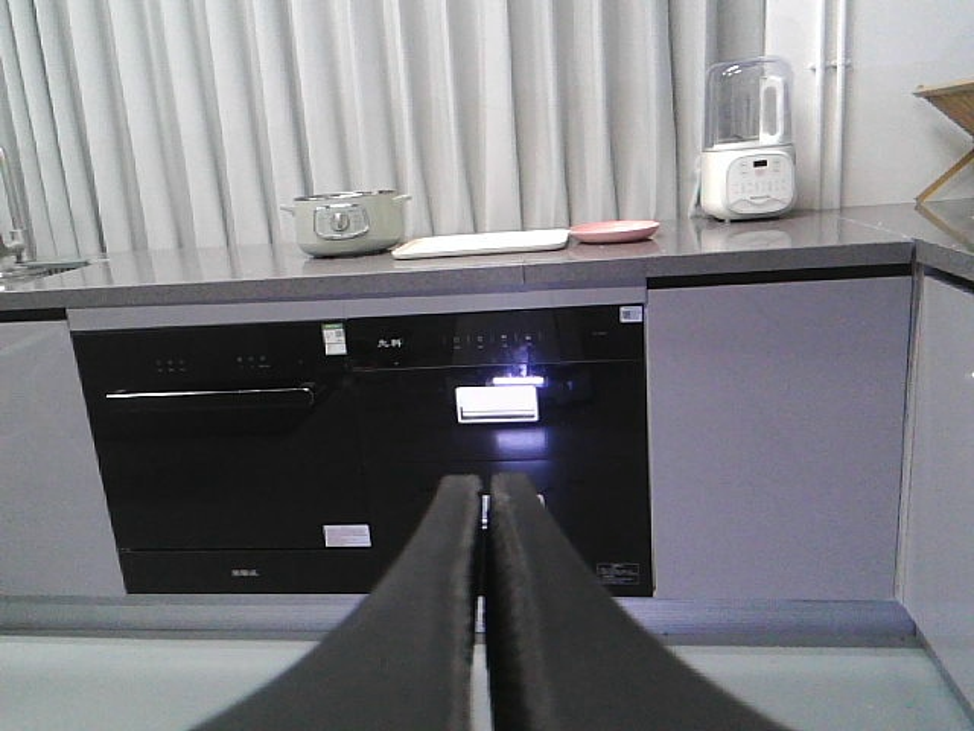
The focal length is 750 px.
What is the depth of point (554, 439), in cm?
152.9
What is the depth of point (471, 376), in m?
1.515
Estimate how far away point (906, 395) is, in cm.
141.2
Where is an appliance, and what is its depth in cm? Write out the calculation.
Pixel: (749, 151)
Edges: (748, 60), (748, 218)
Size in the image = 218 − 60 = 158 px
True size ≈ 36.5 cm
Depth = focal length × true size ÷ size in the image = 750 × 36.5 ÷ 158 = 173.3 cm
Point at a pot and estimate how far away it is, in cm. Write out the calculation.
Pixel: (359, 221)
Edges: (295, 227), (402, 219)
Size in the image = √((402 − 295)² + (227 − 219)²) = 107 px
True size ≈ 24.2 cm
Depth = focal length × true size ÷ size in the image = 750 × 24.2 ÷ 107 = 169.6 cm
